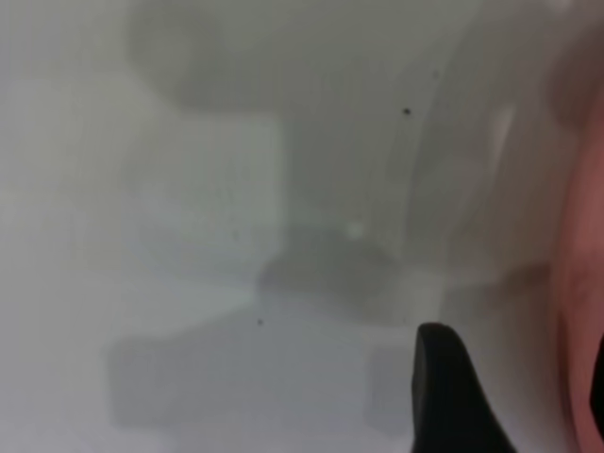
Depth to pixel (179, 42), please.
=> 5.0 inches.
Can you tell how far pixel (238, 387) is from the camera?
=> 5.7 inches.
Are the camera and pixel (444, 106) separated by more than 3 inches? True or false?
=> True.
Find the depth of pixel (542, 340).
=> 5.8 inches.
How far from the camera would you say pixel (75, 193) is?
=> 5.3 inches.
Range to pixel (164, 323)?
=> 5.5 inches.
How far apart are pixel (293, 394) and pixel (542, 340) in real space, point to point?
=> 2.5 inches.
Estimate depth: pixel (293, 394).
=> 5.7 inches.
